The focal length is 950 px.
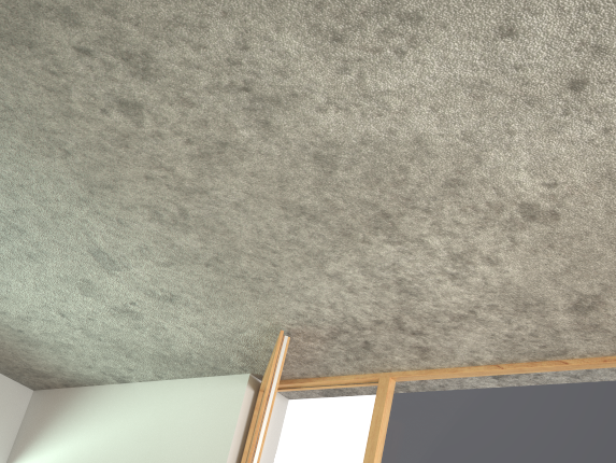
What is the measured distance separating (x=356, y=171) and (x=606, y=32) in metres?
1.29

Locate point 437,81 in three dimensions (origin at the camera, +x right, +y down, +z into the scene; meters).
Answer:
(0.46, -0.53, 3.36)

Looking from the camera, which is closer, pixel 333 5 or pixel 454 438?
pixel 333 5

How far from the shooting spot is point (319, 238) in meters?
4.50

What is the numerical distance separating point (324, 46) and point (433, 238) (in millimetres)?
1259

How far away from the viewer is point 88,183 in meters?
4.53

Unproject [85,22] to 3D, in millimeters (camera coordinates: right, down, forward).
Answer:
(-794, -749, 3528)

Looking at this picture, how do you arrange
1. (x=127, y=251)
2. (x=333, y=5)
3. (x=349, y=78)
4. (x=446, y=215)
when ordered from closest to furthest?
(x=333, y=5) → (x=349, y=78) → (x=446, y=215) → (x=127, y=251)

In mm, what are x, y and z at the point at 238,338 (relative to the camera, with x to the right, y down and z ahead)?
(-418, 645, 5765)

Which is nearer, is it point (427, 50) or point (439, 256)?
point (427, 50)

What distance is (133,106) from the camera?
3.91 m

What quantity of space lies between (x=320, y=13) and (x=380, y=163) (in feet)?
2.75

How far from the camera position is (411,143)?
3707 millimetres

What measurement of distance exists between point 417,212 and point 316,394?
2.52 meters

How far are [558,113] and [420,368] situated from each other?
8.37 feet

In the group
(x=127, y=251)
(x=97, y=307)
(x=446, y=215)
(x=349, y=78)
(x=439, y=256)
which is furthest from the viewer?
(x=97, y=307)

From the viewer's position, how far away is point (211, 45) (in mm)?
3480

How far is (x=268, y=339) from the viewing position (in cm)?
569

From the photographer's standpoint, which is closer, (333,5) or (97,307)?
(333,5)

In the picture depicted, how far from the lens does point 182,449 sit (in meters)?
6.23

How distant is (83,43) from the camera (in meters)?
3.64

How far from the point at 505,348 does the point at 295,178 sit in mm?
1731

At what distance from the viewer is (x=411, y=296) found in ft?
15.8
